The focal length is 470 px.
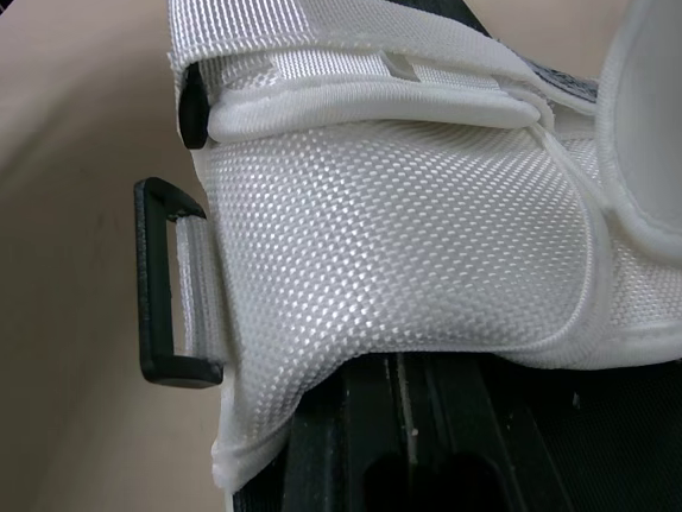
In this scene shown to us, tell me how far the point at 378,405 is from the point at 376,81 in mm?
50

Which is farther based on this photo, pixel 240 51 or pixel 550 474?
pixel 240 51

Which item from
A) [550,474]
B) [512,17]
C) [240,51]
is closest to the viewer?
[550,474]

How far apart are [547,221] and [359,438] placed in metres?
0.05

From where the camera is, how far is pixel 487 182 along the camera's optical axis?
0.08 meters

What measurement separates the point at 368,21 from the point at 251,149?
3.1cm

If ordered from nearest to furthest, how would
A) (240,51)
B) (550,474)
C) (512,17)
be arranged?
(550,474)
(240,51)
(512,17)

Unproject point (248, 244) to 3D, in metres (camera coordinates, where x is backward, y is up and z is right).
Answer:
(-0.075, 0.002, -0.015)

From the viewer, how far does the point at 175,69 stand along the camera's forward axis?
0.08 meters

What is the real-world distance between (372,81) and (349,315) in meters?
0.04

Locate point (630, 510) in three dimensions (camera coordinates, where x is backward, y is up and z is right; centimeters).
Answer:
(-8.0, -4.5, 5.1)

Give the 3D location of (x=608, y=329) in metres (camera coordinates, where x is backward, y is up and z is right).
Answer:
(-0.076, -0.012, 0.044)

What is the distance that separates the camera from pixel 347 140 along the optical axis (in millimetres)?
75

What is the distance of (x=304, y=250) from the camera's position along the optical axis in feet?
0.22

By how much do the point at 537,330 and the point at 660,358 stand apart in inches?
1.38

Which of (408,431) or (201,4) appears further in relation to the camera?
(201,4)

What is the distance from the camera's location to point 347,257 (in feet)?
0.21

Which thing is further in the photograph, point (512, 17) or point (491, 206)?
point (512, 17)

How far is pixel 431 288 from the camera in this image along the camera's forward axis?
0.06 m

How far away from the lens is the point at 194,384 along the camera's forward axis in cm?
6.3

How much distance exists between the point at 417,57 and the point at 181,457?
90mm

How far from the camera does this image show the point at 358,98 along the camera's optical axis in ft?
0.24

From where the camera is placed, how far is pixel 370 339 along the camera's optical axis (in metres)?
0.06
